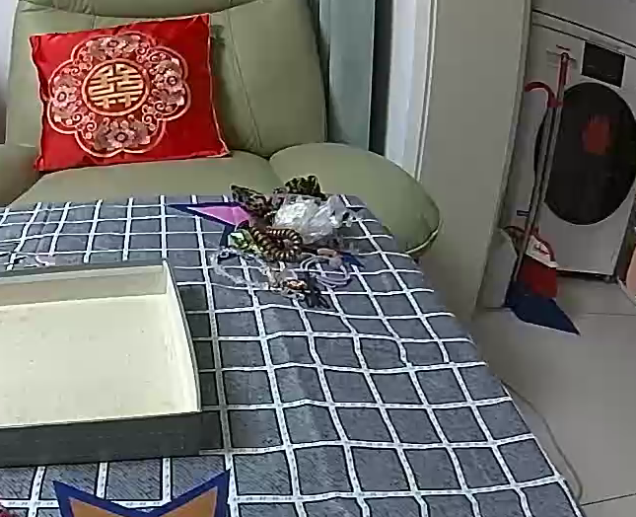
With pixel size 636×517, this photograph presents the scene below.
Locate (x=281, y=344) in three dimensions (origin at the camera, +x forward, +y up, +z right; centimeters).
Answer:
(48.3, -6.9, -2.9)

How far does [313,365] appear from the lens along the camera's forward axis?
467 mm

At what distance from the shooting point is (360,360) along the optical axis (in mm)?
488

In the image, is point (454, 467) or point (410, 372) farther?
point (410, 372)

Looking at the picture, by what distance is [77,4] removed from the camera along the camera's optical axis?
138.2 centimetres

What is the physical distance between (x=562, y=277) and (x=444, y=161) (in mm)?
954

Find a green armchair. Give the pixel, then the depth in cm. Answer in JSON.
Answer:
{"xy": [272, 57], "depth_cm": 144.6}

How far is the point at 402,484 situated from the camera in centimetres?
36.9

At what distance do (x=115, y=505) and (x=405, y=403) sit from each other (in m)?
0.231

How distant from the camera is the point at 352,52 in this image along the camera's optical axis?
151.7cm

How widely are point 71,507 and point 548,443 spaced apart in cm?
127.4

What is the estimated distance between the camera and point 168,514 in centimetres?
31.4

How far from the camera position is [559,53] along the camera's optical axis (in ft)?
5.548

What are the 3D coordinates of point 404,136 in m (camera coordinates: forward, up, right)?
(1.518, 0.310, 0.231)

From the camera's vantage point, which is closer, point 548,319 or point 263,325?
point 263,325

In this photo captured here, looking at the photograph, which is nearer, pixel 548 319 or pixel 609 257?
pixel 548 319

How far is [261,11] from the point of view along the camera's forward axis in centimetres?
146.4

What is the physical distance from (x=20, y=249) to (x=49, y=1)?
1.081 meters
